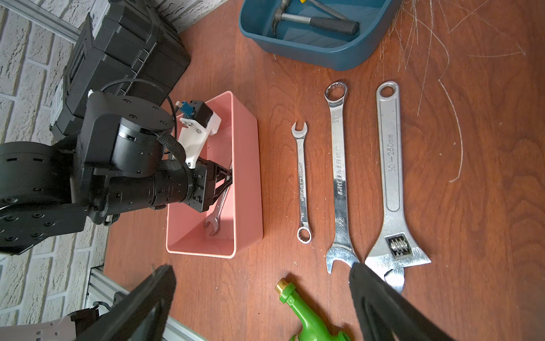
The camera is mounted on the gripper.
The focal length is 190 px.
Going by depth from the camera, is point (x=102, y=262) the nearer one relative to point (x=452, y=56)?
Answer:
no
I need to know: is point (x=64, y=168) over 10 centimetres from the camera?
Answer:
yes
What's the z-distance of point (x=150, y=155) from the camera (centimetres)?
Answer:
around 19.6 centimetres
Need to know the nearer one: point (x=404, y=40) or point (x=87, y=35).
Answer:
point (x=404, y=40)
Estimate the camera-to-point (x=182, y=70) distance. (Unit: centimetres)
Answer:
around 52.8 centimetres
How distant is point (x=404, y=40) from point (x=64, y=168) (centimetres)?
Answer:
around 42.0 centimetres
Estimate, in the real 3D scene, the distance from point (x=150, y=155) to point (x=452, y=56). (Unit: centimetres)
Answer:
around 36.1 centimetres
